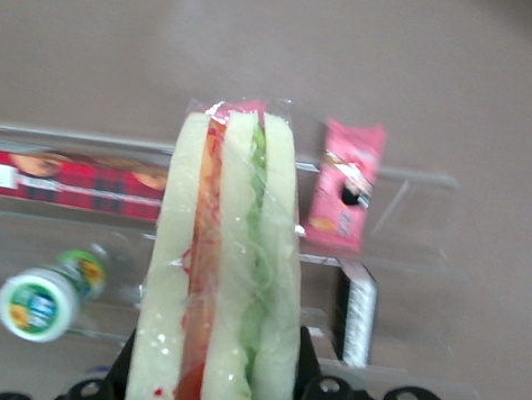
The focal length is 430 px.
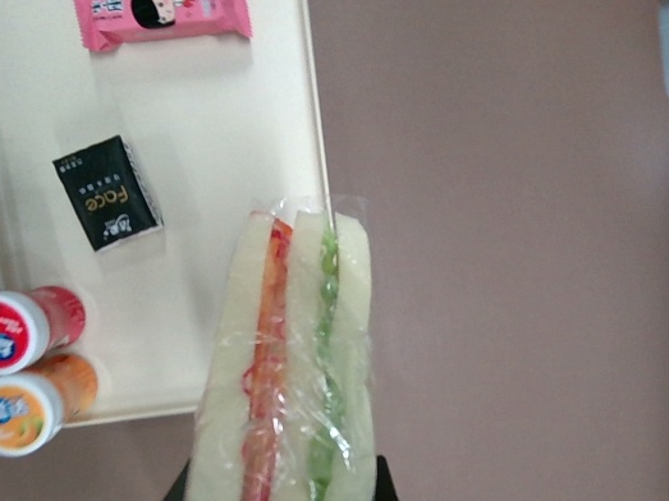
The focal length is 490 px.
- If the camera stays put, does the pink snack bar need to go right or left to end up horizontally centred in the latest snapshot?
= right
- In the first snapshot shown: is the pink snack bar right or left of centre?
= right
